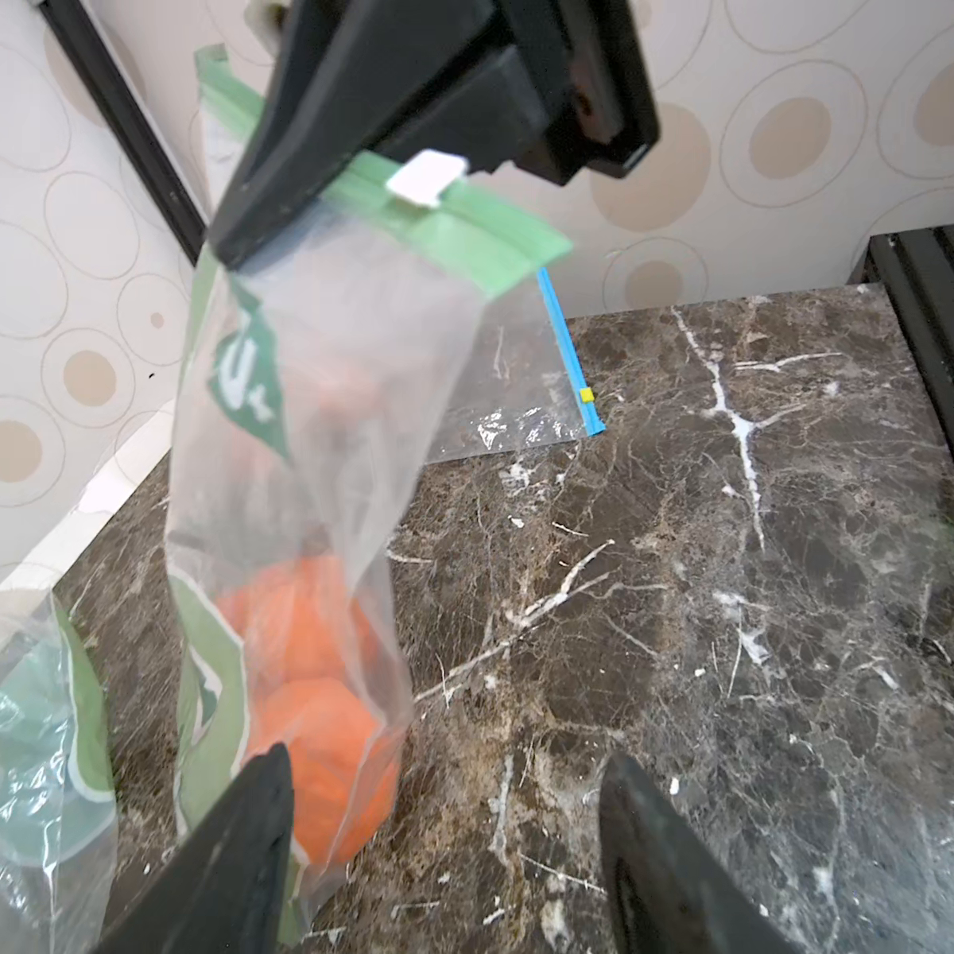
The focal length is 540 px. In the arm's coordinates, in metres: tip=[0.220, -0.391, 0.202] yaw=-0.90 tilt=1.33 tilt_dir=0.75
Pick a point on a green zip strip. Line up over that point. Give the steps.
Green zip strip: at (475, 240)
Going straight down, the gripper lands: below the picture
Gap right in the picture: about 0.029 m
Gap up in the picture: about 0.041 m
Picture right, in the arm's axes = (cos(yaw), sin(yaw)) = (cos(-0.90), sin(-0.90)) = (0.622, -0.783)
Picture up, in the arm's axes = (-sin(yaw), cos(yaw)) = (0.783, 0.622)
Move = gap right * picture right + gap up * picture up = 0.029 * (0.622, -0.783) + 0.041 * (0.783, 0.622) = (0.050, 0.003) m
Goal = tip + move = (0.220, -0.391) + (0.050, 0.003) = (0.270, -0.388) m
Length of the move = sqrt(0.050^2 + 0.003^2) = 0.050 m
Lined up to begin with (within 0.02 m)? 0.050 >= 0.02, so no
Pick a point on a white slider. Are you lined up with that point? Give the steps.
White slider: at (424, 187)
Going straight down, the gripper lands: below the picture
Gap right in the picture: about 0.023 m
Gap up in the picture: about 0.056 m
Picture right, in the arm's axes = (cos(yaw), sin(yaw)) = (cos(-0.90), sin(-0.90)) = (0.622, -0.783)
Picture up, in the arm's axes = (-sin(yaw), cos(yaw)) = (0.783, 0.622)
Move = gap right * picture right + gap up * picture up = 0.023 * (0.622, -0.783) + 0.056 * (0.783, 0.622) = (0.058, 0.017) m
Goal = tip + move = (0.220, -0.391) + (0.058, 0.017) = (0.278, -0.374) m
Length of the move = sqrt(0.058^2 + 0.017^2) = 0.060 m
Lined up (within 0.02 m)? 0.060 >= 0.02, so no
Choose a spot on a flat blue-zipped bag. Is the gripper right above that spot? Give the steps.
Flat blue-zipped bag: at (568, 356)
Going straight down, the gripper lands: below the picture
Gap right in the picture: about 0.063 m
Gap up in the picture: about 0.384 m
Picture right, in the arm's axes = (cos(yaw), sin(yaw)) = (cos(-0.90), sin(-0.90)) = (0.622, -0.783)
Picture up, in the arm's axes = (-sin(yaw), cos(yaw)) = (0.783, 0.622)
Move = gap right * picture right + gap up * picture up = 0.063 * (0.622, -0.783) + 0.384 * (0.783, 0.622) = (0.340, 0.190) m
Goal = tip + move = (0.220, -0.391) + (0.340, 0.190) = (0.560, -0.201) m
Length of the move = sqrt(0.340^2 + 0.190^2) = 0.389 m
Lined up (within 0.02 m)? 0.389 >= 0.02, so no
